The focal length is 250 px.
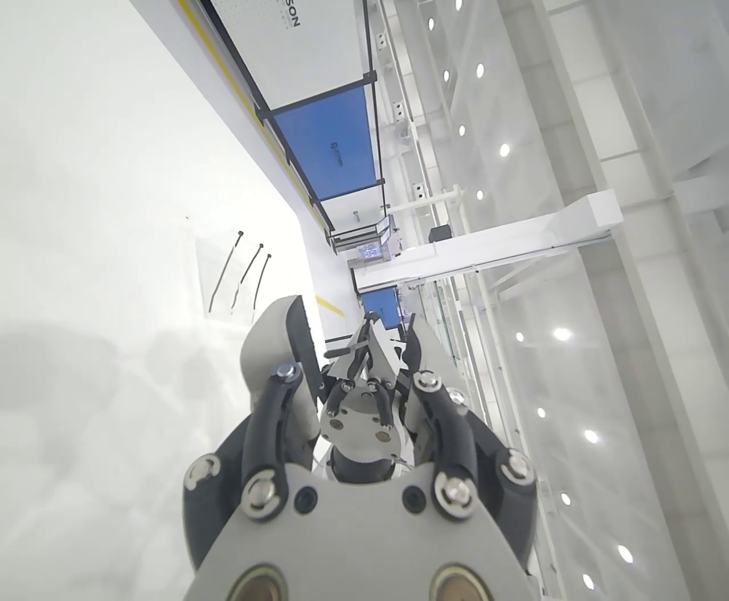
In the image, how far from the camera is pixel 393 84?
12.669ft

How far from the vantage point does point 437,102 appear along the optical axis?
13.895ft

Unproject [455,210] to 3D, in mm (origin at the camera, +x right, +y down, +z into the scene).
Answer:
(1669, -1533, 4221)

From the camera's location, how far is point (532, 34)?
9.026 feet

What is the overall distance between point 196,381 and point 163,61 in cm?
35.1

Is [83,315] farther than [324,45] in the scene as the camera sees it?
No

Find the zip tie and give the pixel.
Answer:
[357,348]

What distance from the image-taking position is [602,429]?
2.781 m

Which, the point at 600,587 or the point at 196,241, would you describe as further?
the point at 600,587

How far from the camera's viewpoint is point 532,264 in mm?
3340

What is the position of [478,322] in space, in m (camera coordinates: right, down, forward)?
(2.081, 0.334, 4.290)

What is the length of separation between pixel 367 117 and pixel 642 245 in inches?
98.77

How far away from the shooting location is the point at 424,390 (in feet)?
0.268

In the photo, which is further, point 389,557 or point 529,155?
point 529,155

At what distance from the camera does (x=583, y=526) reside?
3199 millimetres

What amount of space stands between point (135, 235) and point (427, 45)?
5791mm

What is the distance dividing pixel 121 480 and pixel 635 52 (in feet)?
12.846

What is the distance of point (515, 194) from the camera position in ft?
10.781
